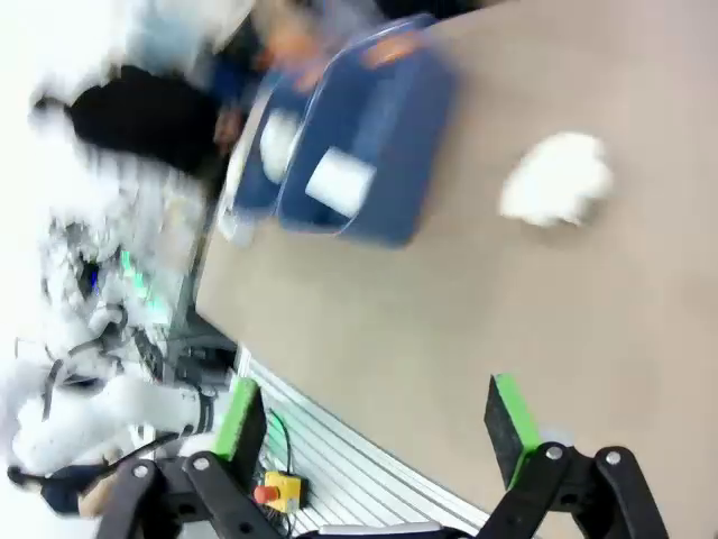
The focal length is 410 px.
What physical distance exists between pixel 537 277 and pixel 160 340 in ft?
6.07

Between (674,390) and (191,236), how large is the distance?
5.844ft

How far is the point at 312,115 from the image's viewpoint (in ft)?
1.90

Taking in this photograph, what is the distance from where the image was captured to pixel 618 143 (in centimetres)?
30.5

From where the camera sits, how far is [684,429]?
0.21 meters

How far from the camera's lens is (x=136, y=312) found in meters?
1.76

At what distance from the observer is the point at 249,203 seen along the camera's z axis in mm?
731

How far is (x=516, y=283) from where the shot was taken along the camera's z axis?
14.42 inches

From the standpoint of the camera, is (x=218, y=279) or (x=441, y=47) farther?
(x=218, y=279)

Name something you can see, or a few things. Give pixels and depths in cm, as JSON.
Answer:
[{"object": "basket", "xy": [410, 112], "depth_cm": 44.2}, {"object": "digital clock", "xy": [339, 181], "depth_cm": 48.5}]

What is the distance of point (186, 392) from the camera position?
2.965 ft

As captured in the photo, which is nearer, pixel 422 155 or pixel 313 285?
pixel 422 155

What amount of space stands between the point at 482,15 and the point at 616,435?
0.55 metres

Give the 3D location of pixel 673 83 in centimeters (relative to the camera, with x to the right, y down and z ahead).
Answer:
(29.1, -18.0, 26.2)

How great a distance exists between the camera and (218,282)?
98.1 centimetres

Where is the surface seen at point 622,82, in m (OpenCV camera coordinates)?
(0.258, -0.192, 0.307)

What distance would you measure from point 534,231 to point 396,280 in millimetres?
187

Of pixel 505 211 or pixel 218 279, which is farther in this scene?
pixel 218 279
